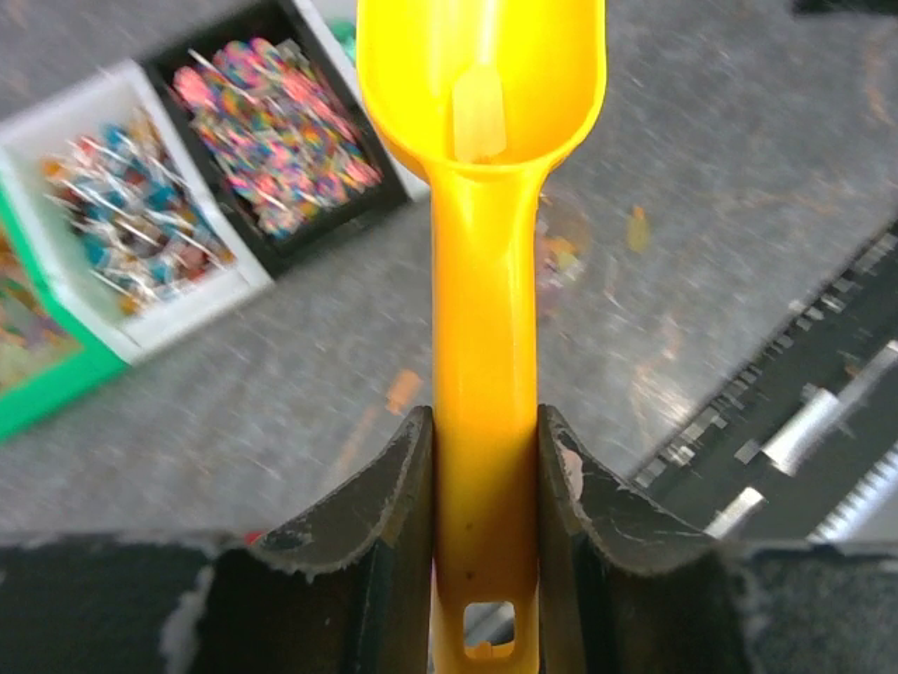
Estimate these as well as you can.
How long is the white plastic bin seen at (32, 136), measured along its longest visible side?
About 19.6 centimetres
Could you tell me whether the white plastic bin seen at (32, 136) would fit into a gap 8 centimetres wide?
No
